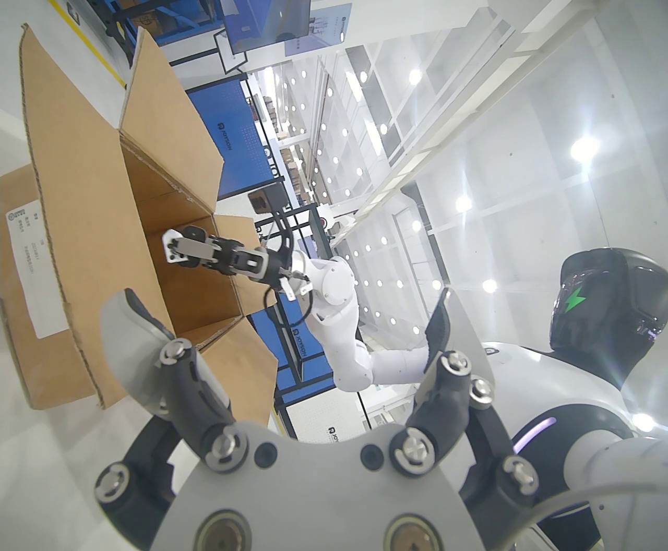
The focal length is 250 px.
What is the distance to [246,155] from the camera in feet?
10.140

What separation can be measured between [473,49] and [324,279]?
5292 mm

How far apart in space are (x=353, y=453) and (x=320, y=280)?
36.0cm

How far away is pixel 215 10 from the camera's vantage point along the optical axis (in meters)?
2.050

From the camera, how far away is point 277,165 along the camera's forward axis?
319.3 cm

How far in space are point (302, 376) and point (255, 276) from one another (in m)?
1.089

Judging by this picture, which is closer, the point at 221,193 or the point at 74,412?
the point at 74,412

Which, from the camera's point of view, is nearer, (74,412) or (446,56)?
(74,412)

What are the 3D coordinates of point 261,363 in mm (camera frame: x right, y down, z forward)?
(-99, 143, 425)

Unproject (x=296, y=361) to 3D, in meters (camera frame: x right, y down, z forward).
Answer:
(-0.123, 0.431, 1.310)

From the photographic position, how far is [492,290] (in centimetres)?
472.4

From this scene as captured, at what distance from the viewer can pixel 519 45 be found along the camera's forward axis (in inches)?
122.47

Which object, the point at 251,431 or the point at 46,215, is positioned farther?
the point at 46,215

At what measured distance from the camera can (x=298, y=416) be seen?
10.646 feet

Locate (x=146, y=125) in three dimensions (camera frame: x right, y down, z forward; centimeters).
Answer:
(-19.1, -17.0, 26.3)

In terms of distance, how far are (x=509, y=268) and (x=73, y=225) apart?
558.0cm

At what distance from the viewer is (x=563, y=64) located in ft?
10.315

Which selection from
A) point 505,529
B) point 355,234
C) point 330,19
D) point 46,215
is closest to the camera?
point 505,529

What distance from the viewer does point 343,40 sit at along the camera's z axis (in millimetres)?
3111

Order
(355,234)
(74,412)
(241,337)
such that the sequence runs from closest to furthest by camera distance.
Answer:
(74,412) < (241,337) < (355,234)

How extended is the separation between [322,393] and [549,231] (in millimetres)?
4288

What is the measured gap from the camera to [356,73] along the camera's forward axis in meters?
5.382

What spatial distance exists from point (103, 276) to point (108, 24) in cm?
310.0
